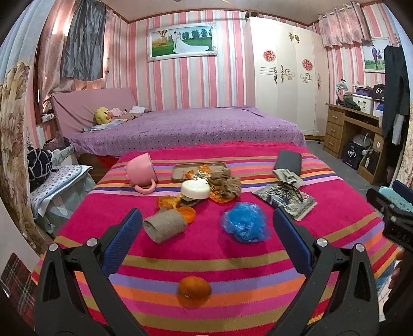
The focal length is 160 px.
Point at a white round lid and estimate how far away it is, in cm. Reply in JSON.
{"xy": [195, 189], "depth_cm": 30.8}
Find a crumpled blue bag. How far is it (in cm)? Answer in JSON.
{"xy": [244, 224], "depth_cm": 21.1}
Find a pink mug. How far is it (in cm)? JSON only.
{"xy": [141, 169], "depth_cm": 35.4}
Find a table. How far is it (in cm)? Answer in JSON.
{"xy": [232, 261], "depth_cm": 19.4}
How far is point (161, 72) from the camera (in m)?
2.607
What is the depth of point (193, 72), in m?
2.631
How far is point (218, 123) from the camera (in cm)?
118.4
